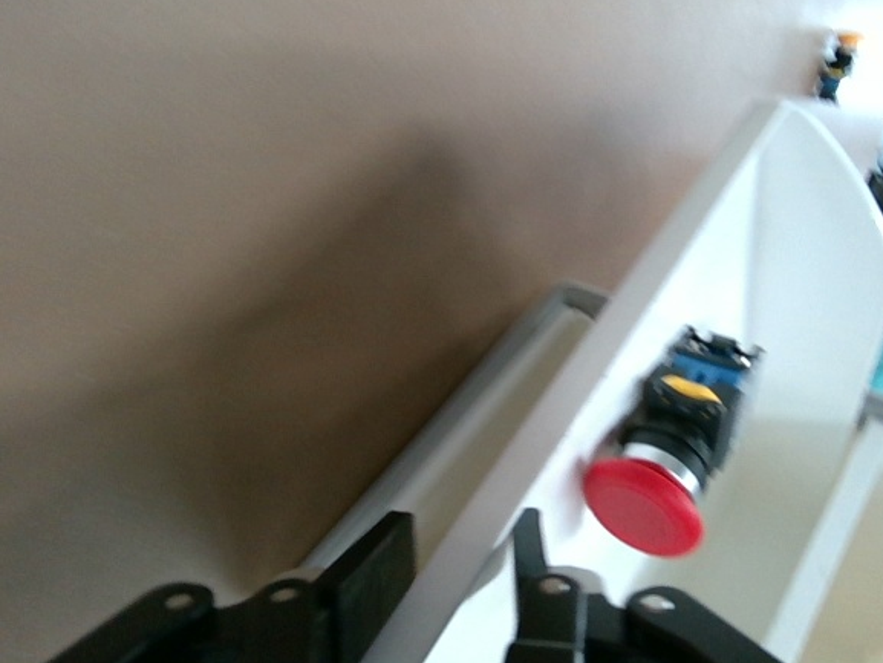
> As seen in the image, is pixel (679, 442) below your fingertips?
No.
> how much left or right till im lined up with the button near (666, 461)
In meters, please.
Estimate: 0.064 meters right.
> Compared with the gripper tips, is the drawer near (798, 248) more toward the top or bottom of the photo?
The drawer near (798, 248) is nearer the top of the photo than the gripper tips.
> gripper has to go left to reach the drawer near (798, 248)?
no
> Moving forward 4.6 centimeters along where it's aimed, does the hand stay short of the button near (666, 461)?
no
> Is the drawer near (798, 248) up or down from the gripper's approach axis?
Go up.
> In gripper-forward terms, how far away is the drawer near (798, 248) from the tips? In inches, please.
4.3 inches.
